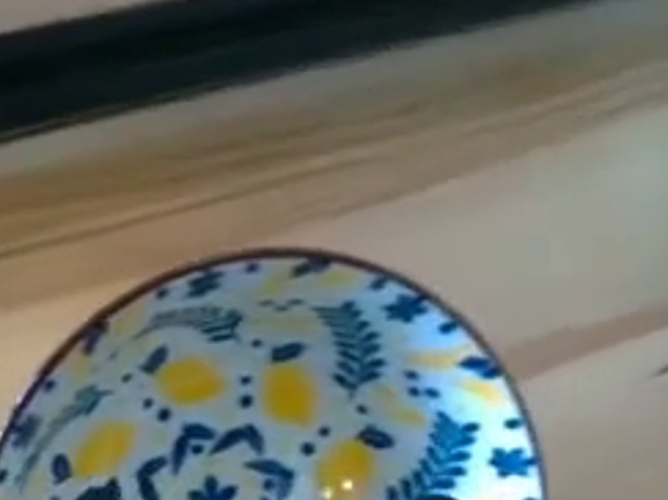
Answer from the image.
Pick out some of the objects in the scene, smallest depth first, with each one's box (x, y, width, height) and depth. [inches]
yellow object: [71, 420, 64, 58]; 7.9 in
yellow object: [157, 357, 66, 47]; 8.1 in
yellow object: [264, 363, 52, 63]; 8.4 in

